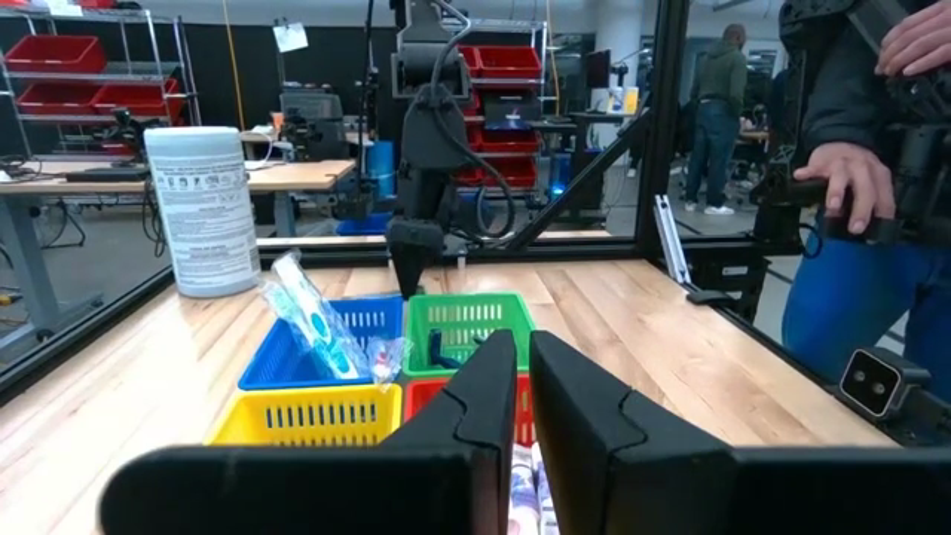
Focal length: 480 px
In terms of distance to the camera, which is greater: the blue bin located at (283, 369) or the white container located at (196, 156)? white container
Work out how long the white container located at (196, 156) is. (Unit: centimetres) 21.1
